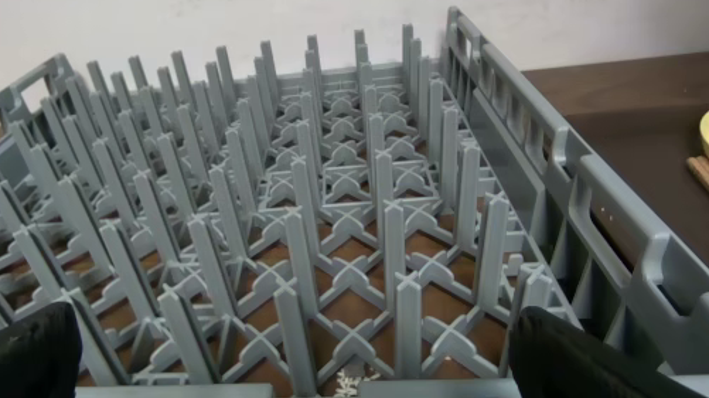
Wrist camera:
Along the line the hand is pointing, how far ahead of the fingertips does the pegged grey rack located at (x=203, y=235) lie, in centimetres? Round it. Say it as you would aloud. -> fifteen centimetres
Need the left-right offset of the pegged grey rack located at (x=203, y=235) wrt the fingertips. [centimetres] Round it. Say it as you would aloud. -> left by five centimetres
